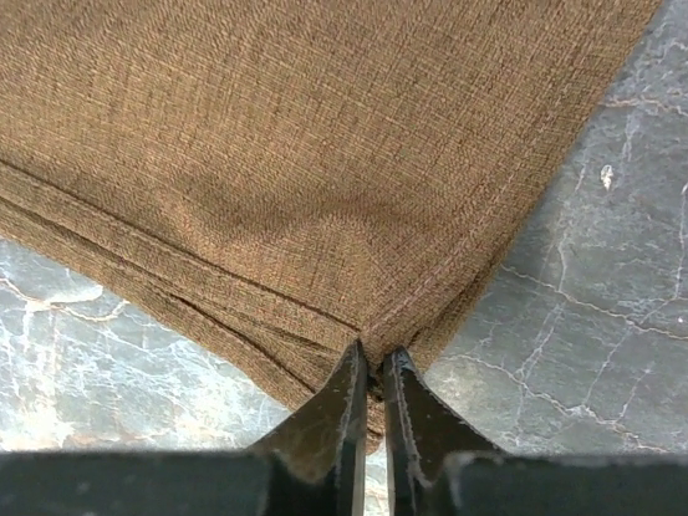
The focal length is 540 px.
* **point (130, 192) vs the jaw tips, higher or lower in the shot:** higher
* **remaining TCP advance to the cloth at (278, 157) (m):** 0.041
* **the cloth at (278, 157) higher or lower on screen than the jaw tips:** higher
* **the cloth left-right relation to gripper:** left
